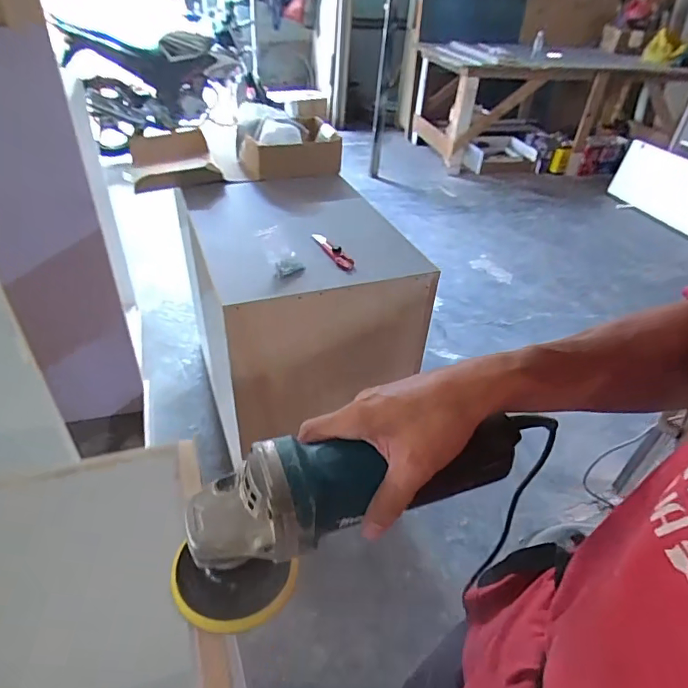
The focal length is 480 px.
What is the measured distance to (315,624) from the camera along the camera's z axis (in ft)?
4.00

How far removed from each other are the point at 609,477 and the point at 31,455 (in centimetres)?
165.2

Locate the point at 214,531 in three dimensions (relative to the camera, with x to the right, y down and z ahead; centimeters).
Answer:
(-8.5, 12.3, 31.0)

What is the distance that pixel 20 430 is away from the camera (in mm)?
709

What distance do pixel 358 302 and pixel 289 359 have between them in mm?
195

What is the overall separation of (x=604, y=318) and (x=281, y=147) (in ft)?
6.01

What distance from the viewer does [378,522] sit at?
0.32 m

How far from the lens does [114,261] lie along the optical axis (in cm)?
205.4

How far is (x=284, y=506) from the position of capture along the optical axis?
0.985 ft

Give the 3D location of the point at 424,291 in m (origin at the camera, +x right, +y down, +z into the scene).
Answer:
(0.174, -0.114, 1.067)

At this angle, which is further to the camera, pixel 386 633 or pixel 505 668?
pixel 386 633

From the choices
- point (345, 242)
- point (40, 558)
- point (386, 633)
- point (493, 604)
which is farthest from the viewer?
point (386, 633)

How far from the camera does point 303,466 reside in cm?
32.1

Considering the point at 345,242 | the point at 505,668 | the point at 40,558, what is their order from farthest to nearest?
the point at 345,242 > the point at 40,558 > the point at 505,668

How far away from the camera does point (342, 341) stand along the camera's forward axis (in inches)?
42.03

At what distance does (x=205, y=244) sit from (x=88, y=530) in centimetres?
59.2

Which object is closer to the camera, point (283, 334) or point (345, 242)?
point (283, 334)

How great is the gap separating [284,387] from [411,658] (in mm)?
787

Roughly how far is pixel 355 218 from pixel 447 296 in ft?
4.49

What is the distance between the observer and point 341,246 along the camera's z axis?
42.76 inches

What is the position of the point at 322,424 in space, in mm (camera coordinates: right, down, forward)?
(-16, 61, 359)

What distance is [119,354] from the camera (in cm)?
168.5

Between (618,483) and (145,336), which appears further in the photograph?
(145,336)
